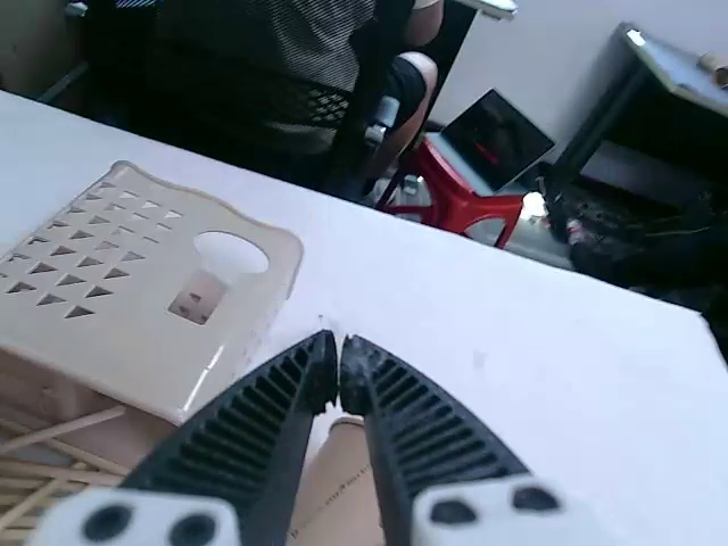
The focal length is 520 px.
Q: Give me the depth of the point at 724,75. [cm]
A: 173.6
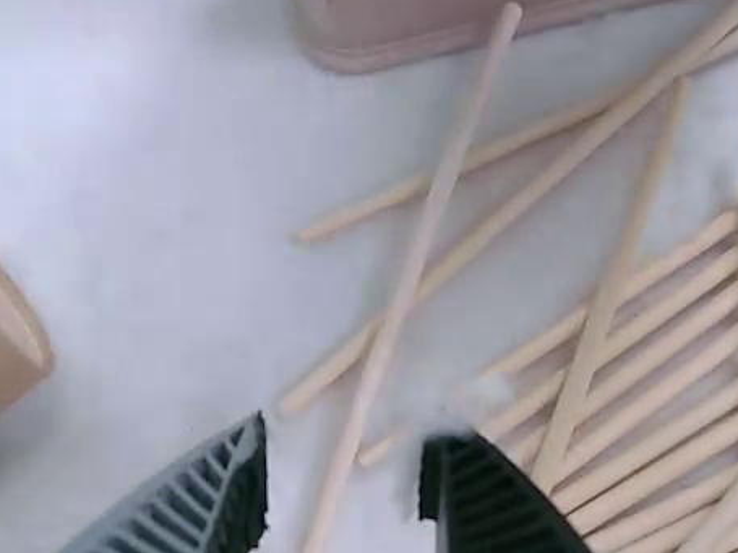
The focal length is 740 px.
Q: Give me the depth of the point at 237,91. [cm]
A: 20.5
